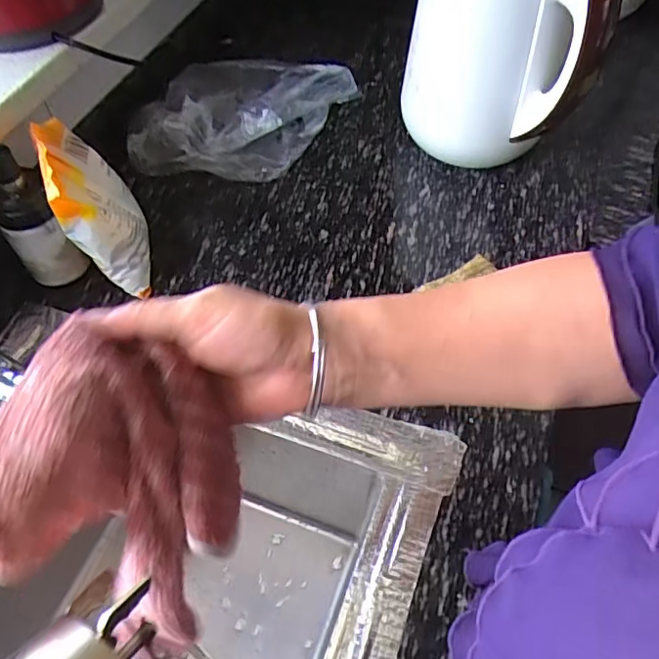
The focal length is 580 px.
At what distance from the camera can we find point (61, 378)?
25.0 cm

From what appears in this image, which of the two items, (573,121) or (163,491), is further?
(573,121)

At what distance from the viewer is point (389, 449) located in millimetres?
511

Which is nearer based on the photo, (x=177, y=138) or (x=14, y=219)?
(x=14, y=219)

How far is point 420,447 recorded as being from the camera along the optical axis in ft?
1.673

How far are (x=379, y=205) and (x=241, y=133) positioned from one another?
0.609 ft

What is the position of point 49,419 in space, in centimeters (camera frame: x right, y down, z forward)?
(-11.9, 3.8, 24.5)

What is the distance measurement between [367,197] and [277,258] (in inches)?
5.28

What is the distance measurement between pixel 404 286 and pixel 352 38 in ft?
1.427

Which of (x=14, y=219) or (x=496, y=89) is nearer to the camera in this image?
(x=14, y=219)

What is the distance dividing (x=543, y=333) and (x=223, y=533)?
0.201 metres

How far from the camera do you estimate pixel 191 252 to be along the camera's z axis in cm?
63.9

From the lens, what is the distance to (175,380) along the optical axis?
0.289 meters

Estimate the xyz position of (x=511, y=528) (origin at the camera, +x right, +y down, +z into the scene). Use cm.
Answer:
(14.8, 16.2, 47.2)

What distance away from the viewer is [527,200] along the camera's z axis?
656 mm

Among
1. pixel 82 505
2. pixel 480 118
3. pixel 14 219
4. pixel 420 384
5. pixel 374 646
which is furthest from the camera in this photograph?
pixel 480 118

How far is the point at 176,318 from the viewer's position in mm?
280

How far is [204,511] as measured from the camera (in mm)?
300

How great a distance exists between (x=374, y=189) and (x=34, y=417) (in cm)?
51.6

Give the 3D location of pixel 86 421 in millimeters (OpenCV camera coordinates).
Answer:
(-106, 40, 252)

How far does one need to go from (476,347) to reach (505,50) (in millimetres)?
437

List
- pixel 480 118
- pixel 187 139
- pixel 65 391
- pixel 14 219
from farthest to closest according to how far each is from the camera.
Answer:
pixel 480 118, pixel 187 139, pixel 14 219, pixel 65 391

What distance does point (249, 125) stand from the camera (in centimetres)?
67.7
